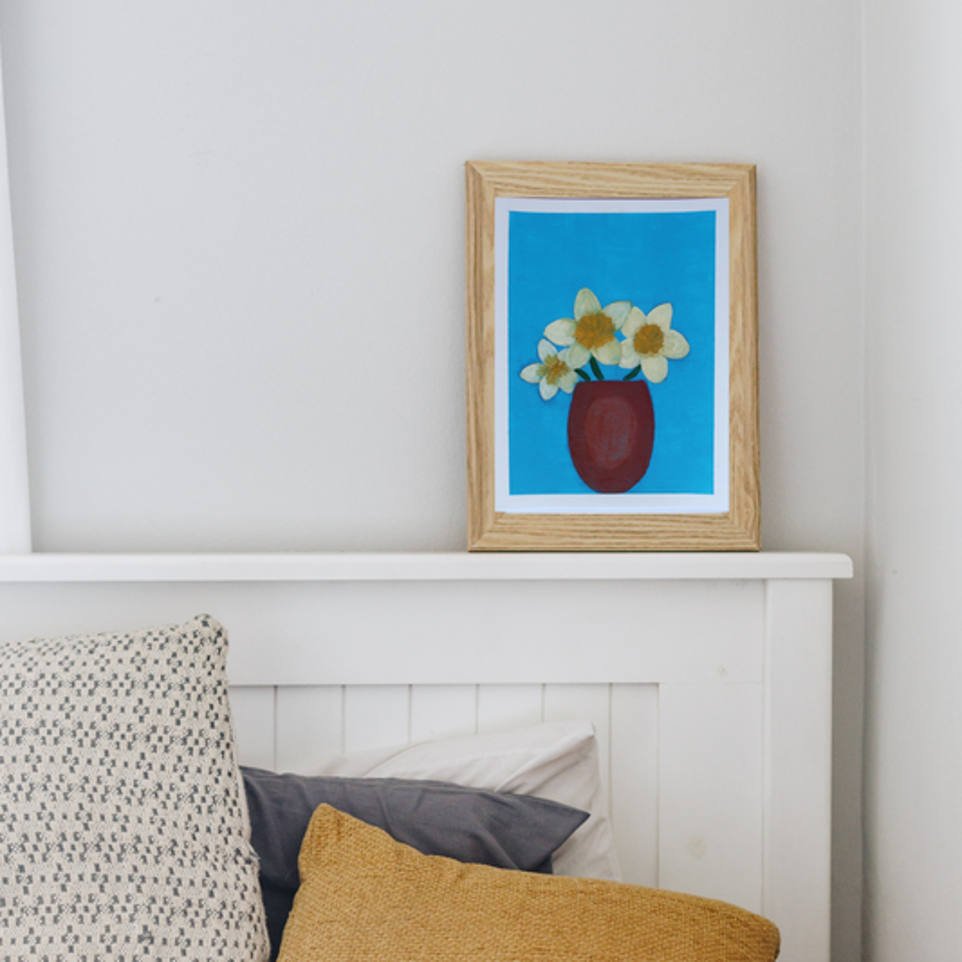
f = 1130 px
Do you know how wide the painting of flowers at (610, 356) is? approximately 277 mm
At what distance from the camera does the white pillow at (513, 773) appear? approximately 1002 mm
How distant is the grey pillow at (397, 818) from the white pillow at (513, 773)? approximately 115 mm
